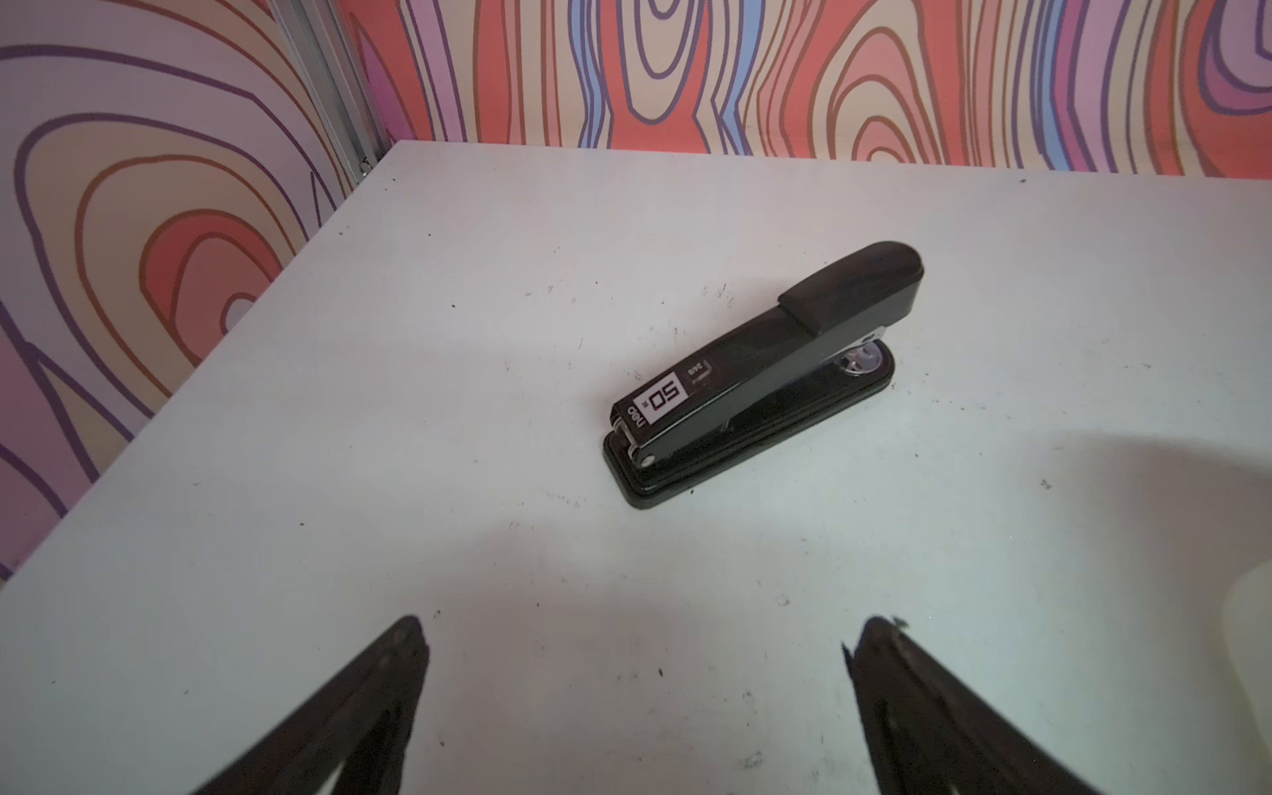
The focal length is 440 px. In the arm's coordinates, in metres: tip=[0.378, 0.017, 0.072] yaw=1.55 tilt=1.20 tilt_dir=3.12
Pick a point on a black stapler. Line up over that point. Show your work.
Black stapler: at (758, 371)
Going straight down, the gripper lands at: (636, 702)
Gap right in the image ~ 0.047 m
Gap up in the image ~ 0.095 m
Image right, in the arm's axes = (cos(yaw), sin(yaw)) = (cos(1.55), sin(1.55)) = (0.021, 1.000)
Image up, in the arm's axes = (-sin(yaw), cos(yaw)) = (-1.000, 0.021)
Move = gap right * image right + gap up * image up = 0.047 * (0.021, 1.000) + 0.095 * (-1.000, 0.021) = (-0.094, 0.049) m
New position = tip + move = (0.378, 0.017) + (-0.094, 0.049) = (0.284, 0.066) m
Distance to move = sqrt((-0.094)**2 + 0.049**2) = 0.106 m
Lined up to begin with (within 0.02 m)? 0.106 >= 0.02, so no
